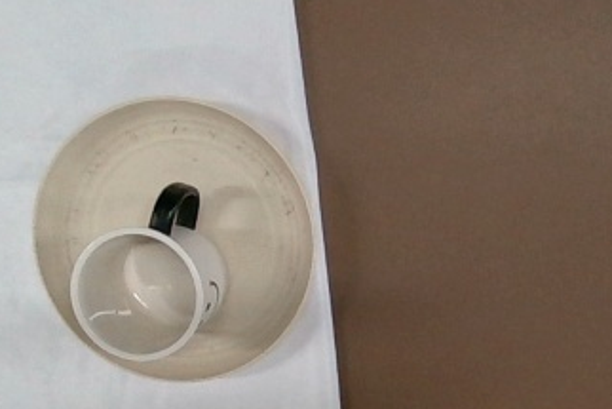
Judging by the image, how wide do you think the plate at column 105, row 177 is? I need it in cm. Number only.
22.6
How far is the cup at column 149, row 288 from me, looking through this camera? I need it in cm. Number only.
61.1
